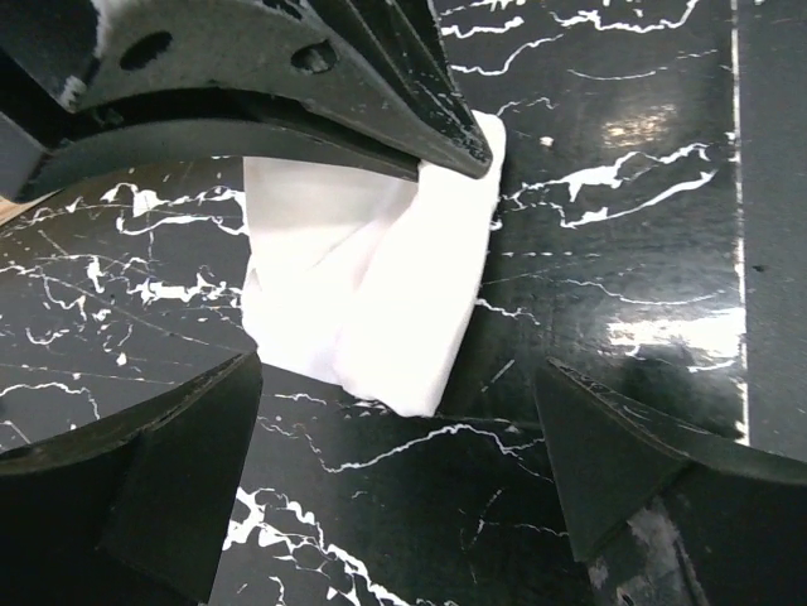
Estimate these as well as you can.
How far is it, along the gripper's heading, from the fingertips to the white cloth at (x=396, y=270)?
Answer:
Depth-wise, along the approach, the white cloth at (x=396, y=270) lies in front of the fingers by 0.9 in.
